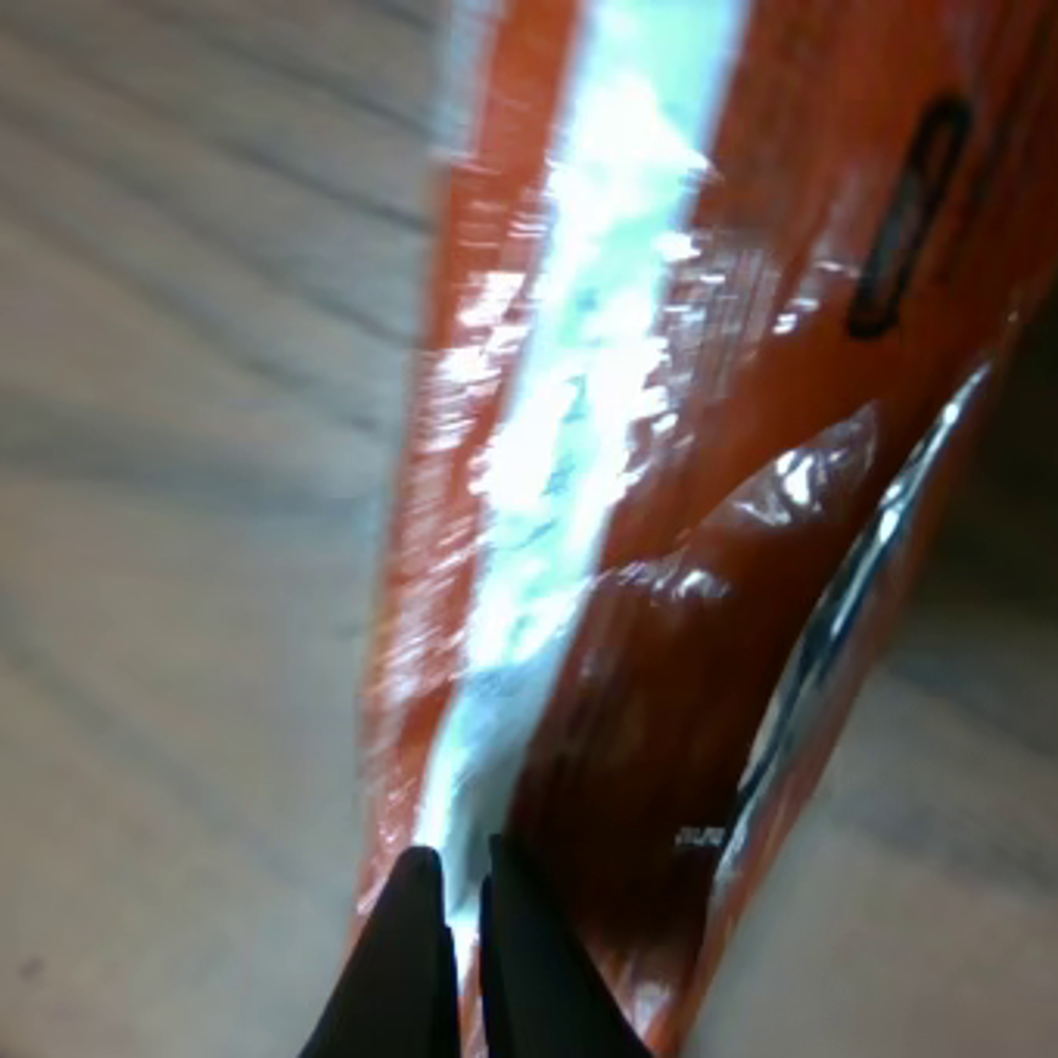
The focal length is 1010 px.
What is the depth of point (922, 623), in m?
0.09
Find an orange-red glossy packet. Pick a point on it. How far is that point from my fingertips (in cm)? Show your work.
Where the fingertips would meet: at (439, 926), depth ≈ 9.5 cm
Orange-red glossy packet: at (767, 185), depth ≈ 7.4 cm
Forward = object depth − fingertip depth = 7.4 − 9.5 = -2.1 cm
Right of the fingertips ≈ 2.4 cm
Down from the fingertips ≈ -6.2 cm
Total distance = √(forward² + right² + down²) = √((-2.1)² + 2.4² + (-6.2)²) = 7.0 cm
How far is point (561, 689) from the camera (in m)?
0.10
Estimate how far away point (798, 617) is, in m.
0.09
